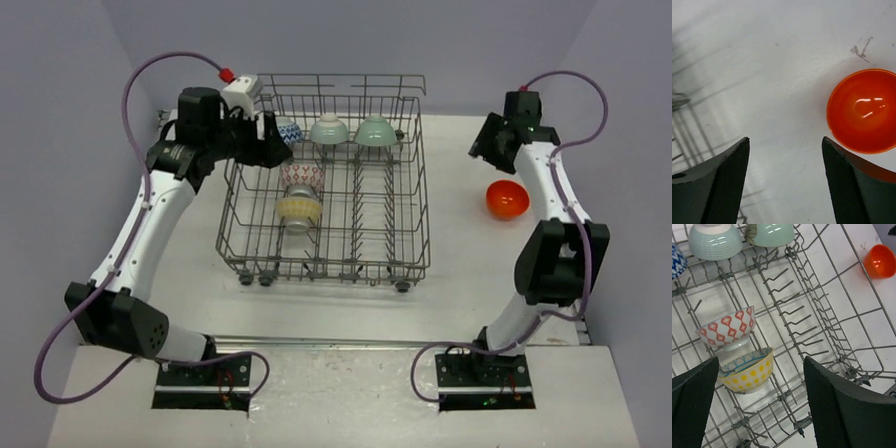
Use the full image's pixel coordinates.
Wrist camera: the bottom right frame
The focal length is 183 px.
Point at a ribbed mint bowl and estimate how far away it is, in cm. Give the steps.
Position in the image: (714, 241)
Endpoints: (688, 242), (741, 242)
Span in the image = 741 - 688 = 53 px
True span ≈ 10.4 cm
Depth = focal length × true span / span in the image = 183 × 10.4 / 53 = 35.9 cm
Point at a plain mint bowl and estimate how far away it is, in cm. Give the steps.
Position in the image: (770, 233)
Endpoints: (744, 235), (794, 235)
Span in the image = 794 - 744 = 50 px
True span ≈ 11.2 cm
Depth = focal length × true span / span in the image = 183 × 11.2 / 50 = 41.0 cm
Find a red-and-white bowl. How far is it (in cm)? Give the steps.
Position in the image: (728, 327)
Endpoints: (705, 343), (754, 321)
Span in the image = √((754 - 705)² + (343 - 321)²) = 54 px
True span ≈ 9.1 cm
Depth = focal length × true span / span in the image = 183 × 9.1 / 54 = 30.8 cm
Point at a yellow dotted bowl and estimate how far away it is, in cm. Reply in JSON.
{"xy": [750, 372], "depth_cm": 29.2}
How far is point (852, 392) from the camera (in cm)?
7.6
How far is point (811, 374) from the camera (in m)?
0.122
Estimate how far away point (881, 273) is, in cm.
59.8
